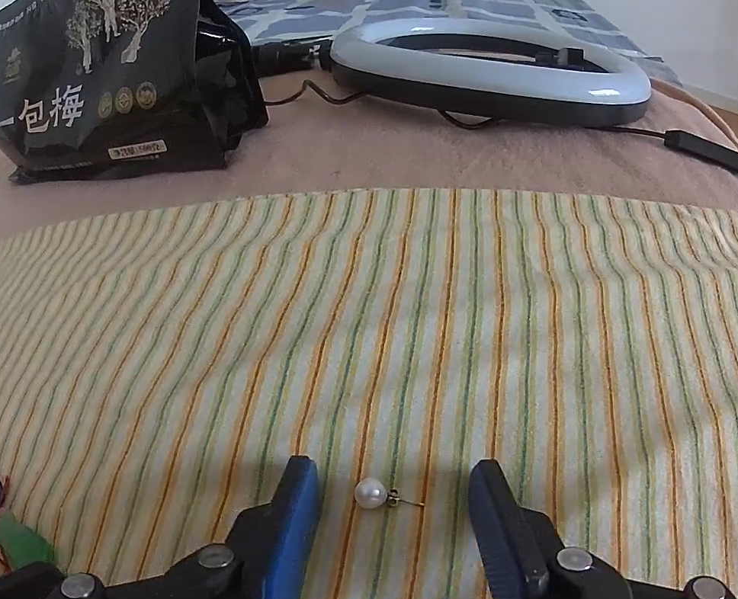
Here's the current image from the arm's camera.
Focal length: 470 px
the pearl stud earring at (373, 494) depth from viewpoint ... 4.5 in.
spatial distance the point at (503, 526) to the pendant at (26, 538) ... 5.7 in.
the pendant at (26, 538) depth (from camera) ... 4.2 in.
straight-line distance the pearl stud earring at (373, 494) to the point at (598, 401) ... 2.9 in.
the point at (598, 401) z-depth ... 5.1 in.
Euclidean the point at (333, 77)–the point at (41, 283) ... 9.6 in.
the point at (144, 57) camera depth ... 8.8 in.
